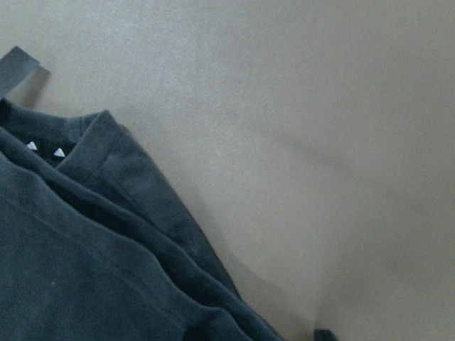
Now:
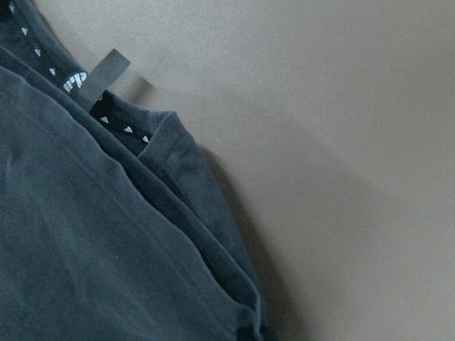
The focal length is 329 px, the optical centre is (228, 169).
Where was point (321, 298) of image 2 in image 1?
out of view
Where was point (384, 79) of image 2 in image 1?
[442, 62]
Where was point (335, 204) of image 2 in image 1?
[391, 234]
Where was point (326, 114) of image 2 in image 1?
[367, 110]
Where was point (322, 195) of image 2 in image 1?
[370, 221]
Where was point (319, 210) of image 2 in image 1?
[368, 243]
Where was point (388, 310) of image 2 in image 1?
out of view
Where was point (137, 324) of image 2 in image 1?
out of view
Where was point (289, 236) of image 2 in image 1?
[327, 283]
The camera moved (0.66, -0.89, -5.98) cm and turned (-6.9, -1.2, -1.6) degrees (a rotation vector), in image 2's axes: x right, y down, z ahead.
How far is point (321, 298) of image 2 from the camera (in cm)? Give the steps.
Same point in image 1: out of view, so can't triangulate
Estimated depth ≈ 20.5 cm
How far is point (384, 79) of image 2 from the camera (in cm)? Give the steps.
Same point in image 1: (442, 62)
Lens distortion: small
With the camera's turn undone = (442, 62) rotated by (6.9, 1.2, 1.6) degrees = (466, 21)
Parallax in x = 466 - 384 = 82 px
Pixels from centre = 466 - 228 = 238 px
Depth = (focal length × move right - pixels from centre × move ahead) / parallax = (329 × 0.66 - 238 × (-5.98)) / 82 = (217.14 - (-1423.24)) / 82 = 1640.38 / 82 = 20.0 cm
